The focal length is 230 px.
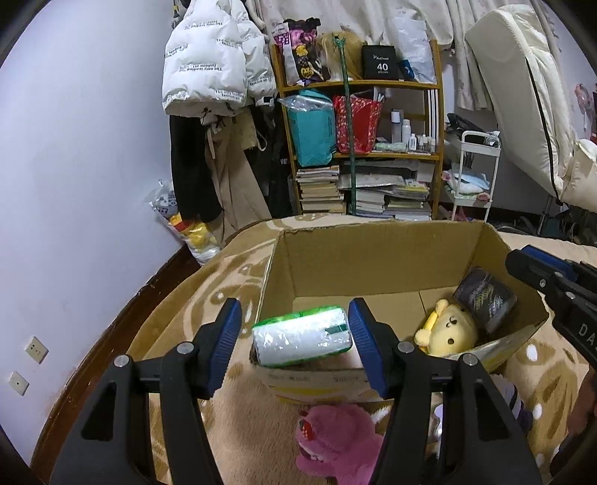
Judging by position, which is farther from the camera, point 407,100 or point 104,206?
point 407,100

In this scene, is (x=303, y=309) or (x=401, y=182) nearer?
(x=303, y=309)

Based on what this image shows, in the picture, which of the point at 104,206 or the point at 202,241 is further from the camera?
the point at 202,241

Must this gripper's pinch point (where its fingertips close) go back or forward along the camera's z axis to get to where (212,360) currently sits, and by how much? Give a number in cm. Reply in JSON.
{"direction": "back", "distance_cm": 6.2}

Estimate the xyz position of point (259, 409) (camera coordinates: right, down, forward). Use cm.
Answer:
(-3.7, 17.0, 18.8)

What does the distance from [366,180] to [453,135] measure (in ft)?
1.501

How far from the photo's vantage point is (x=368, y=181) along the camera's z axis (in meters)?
0.994

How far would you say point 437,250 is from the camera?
231 millimetres

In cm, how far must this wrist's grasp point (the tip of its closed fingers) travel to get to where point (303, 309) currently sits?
15.6

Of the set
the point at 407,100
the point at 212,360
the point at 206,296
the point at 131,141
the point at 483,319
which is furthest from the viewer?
the point at 407,100

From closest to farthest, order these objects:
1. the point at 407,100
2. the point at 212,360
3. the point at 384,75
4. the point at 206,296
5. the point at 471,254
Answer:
the point at 212,360 < the point at 471,254 < the point at 206,296 < the point at 384,75 < the point at 407,100

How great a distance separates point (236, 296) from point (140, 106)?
1054 millimetres

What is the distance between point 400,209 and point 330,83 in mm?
667

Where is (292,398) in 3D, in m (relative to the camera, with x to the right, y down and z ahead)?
(-0.003, 0.135, 0.168)

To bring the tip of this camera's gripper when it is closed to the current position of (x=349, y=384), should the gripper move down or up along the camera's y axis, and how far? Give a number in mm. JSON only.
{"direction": "down", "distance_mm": 59}

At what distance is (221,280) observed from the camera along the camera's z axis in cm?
38.4

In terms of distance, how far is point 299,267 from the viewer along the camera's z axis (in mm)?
261

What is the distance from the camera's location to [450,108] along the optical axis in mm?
861

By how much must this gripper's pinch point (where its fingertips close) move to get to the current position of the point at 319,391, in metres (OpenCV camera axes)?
(0.018, 0.074, 0.014)

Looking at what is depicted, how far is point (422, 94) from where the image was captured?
33.92 inches

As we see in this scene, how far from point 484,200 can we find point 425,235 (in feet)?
2.651

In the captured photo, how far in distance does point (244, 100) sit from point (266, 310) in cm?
73.5

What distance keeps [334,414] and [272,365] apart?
0.287 ft

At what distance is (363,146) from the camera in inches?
35.00

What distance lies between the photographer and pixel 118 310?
79.4 centimetres

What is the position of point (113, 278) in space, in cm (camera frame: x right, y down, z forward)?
(-80.2, 15.3, 77.6)

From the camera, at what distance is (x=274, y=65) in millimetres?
755
